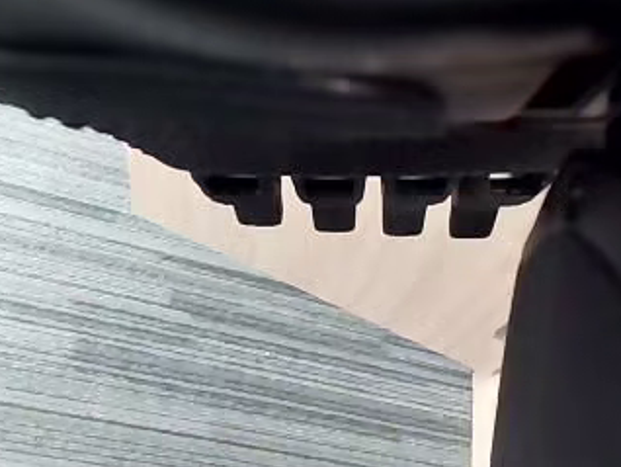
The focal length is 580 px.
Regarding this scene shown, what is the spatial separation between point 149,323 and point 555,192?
61.0 cm

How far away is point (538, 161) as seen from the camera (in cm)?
6.6

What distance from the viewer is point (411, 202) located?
0.102 meters

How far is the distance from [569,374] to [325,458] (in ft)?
1.936

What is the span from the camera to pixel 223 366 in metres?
0.623

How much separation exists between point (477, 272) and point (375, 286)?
0.384ft

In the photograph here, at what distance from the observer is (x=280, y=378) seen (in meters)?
0.629

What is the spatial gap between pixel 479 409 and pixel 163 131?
0.645 m

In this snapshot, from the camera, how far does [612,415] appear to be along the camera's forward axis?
4.8 cm

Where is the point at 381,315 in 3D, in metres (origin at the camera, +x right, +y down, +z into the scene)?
(0.076, 0.088, 0.608)

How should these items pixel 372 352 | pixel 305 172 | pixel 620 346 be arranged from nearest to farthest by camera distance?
pixel 620 346, pixel 305 172, pixel 372 352

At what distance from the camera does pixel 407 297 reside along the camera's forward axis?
558 mm

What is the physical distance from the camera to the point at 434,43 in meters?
0.048

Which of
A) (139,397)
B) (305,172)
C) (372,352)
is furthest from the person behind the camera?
(372,352)

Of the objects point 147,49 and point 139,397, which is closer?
point 147,49

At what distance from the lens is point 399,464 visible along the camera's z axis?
61.2 cm

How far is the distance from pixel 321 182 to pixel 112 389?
0.552 meters

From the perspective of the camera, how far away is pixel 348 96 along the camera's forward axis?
5.6 cm

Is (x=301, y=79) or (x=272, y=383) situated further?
(x=272, y=383)

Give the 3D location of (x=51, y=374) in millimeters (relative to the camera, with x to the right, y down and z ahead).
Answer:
(-249, 138, 587)

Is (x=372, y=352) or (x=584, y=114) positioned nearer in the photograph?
(x=584, y=114)

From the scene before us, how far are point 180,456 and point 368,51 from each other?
588 mm

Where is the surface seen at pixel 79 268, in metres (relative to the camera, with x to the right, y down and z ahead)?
(-0.241, 0.039, 0.641)
